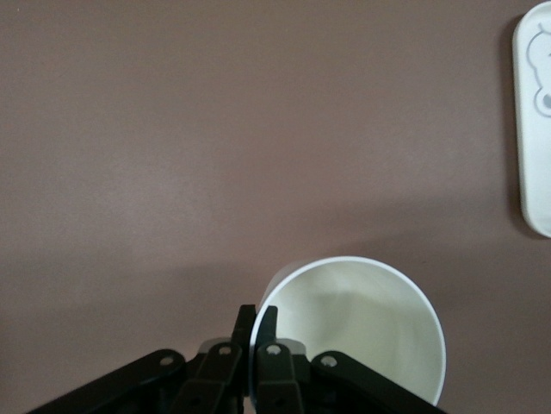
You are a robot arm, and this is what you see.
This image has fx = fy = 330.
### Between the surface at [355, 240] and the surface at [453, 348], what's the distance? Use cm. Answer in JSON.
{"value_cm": 14.5}

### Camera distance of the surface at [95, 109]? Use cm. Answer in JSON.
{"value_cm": 32.1}

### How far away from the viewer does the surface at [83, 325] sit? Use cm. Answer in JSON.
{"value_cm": 32.5}

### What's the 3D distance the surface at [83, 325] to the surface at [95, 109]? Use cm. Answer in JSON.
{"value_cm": 21.1}

